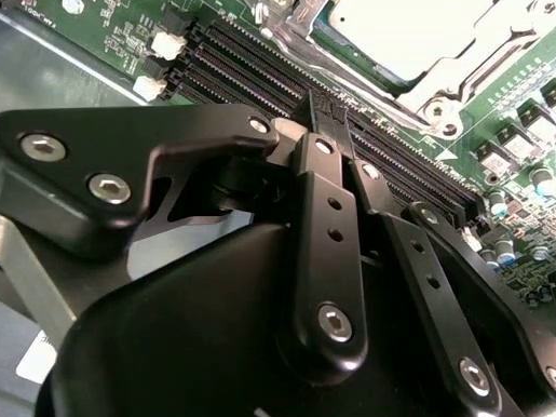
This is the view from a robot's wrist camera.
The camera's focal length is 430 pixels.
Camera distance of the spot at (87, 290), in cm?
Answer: About 7.0 cm.
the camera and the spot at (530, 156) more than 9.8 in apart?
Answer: Nope.
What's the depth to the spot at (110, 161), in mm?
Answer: It's 79 mm away.
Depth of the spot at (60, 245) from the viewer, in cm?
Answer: I'd estimate 7.2 cm.
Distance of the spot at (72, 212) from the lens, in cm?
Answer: Estimated at 6.8 cm.
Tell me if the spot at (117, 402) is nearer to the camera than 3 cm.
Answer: Nope.
